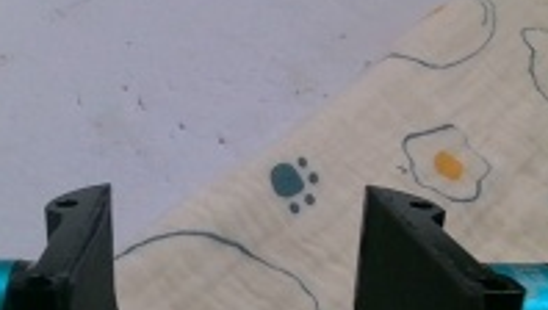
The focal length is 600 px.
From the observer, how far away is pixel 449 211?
19.4cm

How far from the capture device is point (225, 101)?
0.21 metres

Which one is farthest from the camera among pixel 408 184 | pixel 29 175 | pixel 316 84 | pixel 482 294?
pixel 316 84

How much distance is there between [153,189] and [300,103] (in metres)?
0.07

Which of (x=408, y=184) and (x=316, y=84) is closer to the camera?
(x=408, y=184)

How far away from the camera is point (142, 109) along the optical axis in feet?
0.66

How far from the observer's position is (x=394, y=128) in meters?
0.20

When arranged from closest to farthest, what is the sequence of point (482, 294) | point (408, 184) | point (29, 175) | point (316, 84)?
point (482, 294), point (29, 175), point (408, 184), point (316, 84)

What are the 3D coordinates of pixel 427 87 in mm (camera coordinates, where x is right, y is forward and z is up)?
(52, 224, 23)

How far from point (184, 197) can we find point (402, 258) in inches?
3.86

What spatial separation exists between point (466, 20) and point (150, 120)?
0.13m

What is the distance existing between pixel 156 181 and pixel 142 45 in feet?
0.21

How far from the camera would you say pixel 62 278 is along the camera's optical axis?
0.224 feet

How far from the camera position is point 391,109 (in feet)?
0.69

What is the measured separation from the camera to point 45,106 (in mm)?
191

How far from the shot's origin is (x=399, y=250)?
3.71 inches

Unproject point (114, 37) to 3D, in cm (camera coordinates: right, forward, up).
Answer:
(-6.0, 22.2, 4.4)

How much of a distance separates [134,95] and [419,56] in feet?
0.34

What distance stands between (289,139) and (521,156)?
3.38 inches

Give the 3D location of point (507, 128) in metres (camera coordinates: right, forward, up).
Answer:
(0.080, 0.226, 0.009)

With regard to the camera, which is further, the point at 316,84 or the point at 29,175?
the point at 316,84

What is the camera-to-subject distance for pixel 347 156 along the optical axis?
19.2cm

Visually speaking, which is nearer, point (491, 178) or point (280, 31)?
point (491, 178)
